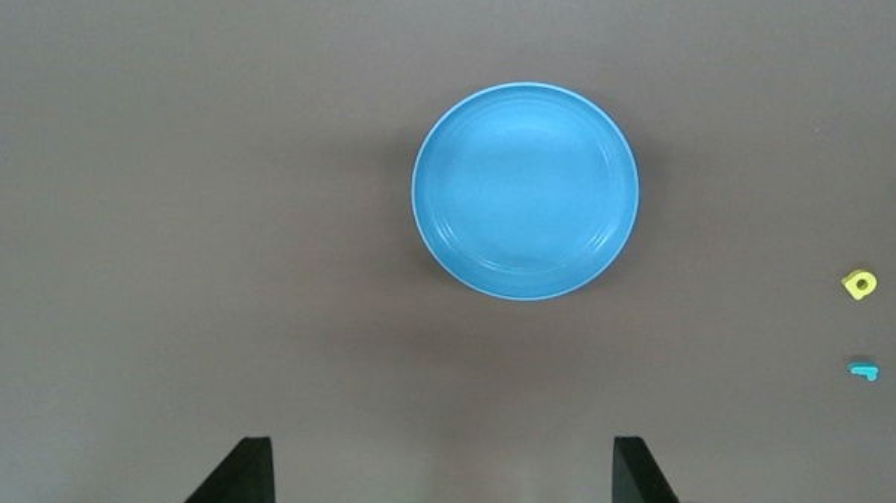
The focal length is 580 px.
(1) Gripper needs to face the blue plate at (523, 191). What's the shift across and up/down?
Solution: 5 centimetres to the right / 7 centimetres up
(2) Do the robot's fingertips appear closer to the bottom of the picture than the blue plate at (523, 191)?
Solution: yes
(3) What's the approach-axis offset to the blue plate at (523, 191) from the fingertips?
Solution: about 37 centimetres
